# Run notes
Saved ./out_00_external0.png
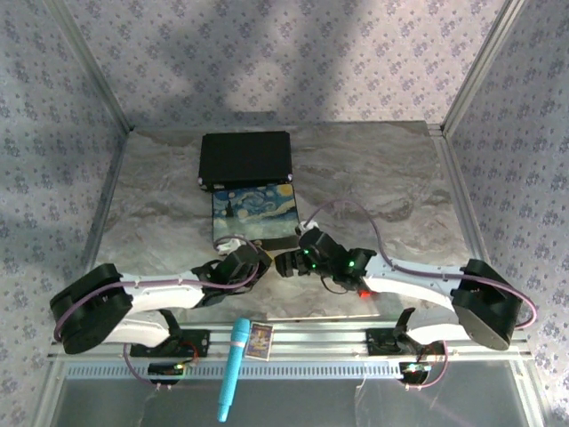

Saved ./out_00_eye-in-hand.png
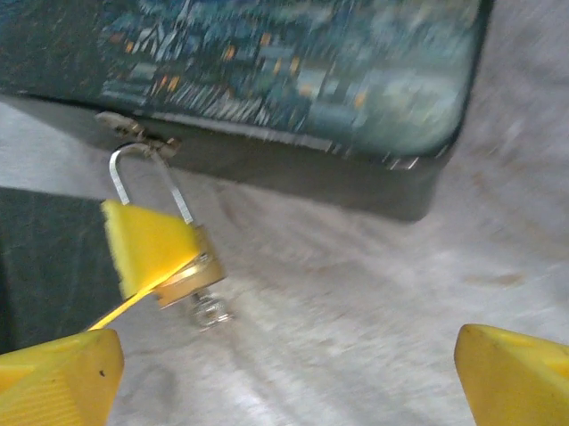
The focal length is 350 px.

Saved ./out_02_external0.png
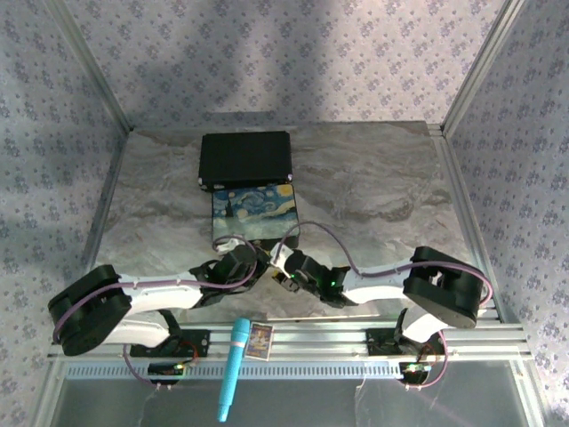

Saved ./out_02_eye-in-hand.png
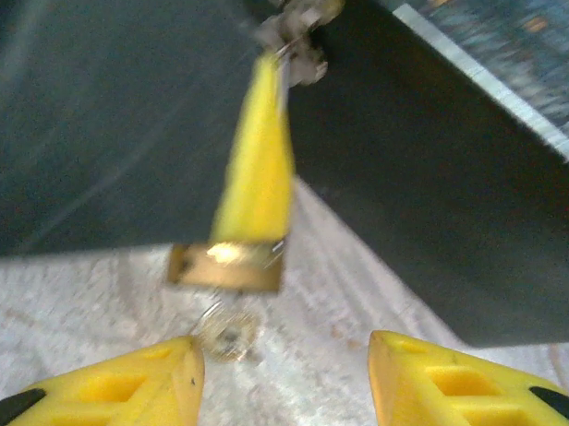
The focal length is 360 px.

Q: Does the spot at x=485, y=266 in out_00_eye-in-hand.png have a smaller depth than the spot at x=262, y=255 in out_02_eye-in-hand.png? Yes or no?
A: no
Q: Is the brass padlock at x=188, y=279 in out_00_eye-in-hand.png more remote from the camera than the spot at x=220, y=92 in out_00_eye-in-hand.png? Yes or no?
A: yes
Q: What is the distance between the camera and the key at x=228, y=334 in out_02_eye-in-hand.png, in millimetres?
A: 88 millimetres
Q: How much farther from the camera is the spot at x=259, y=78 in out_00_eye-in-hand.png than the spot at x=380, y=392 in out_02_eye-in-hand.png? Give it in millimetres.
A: 27 millimetres
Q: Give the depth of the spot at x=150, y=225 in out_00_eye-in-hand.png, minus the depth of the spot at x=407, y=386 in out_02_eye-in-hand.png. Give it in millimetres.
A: 63 millimetres
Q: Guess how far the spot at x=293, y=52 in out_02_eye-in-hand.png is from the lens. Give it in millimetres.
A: 103 millimetres
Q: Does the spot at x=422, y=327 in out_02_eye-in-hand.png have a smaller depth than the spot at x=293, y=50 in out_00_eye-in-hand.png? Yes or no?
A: no
